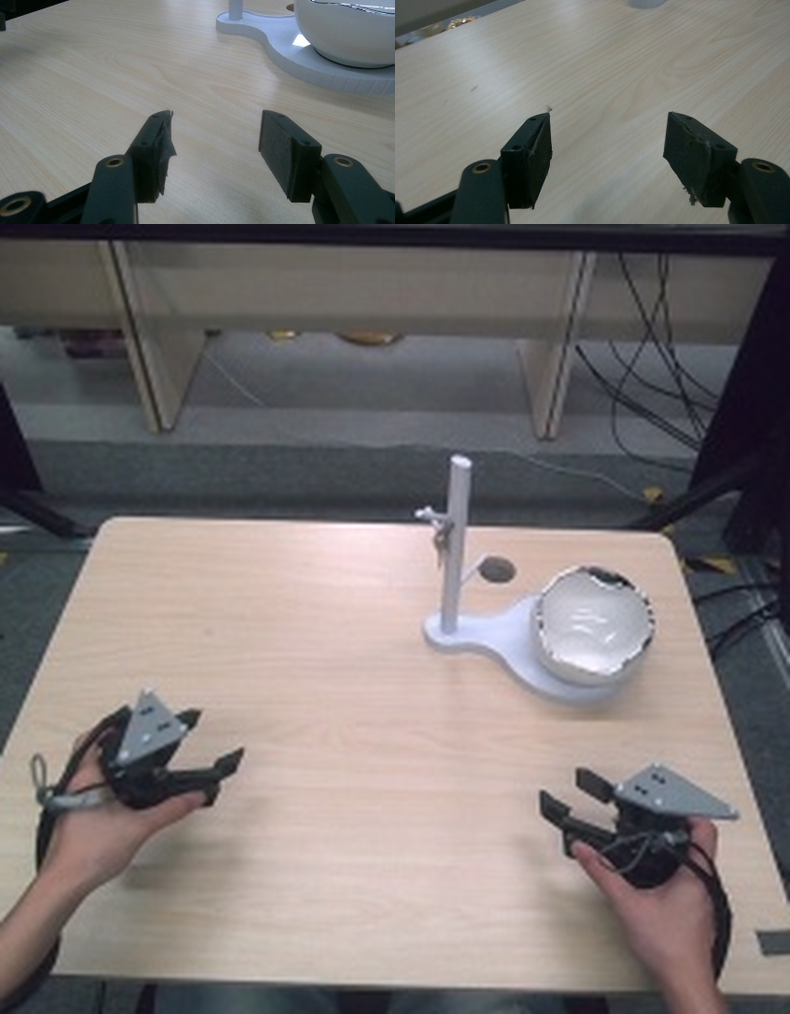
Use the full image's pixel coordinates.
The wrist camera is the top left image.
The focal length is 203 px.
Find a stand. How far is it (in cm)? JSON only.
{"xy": [280, 39], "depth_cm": 24.0}
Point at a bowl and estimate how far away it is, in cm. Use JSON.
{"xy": [349, 32], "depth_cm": 15.6}
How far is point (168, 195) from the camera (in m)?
0.133
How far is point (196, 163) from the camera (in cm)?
14.8
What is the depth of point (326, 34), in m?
0.171
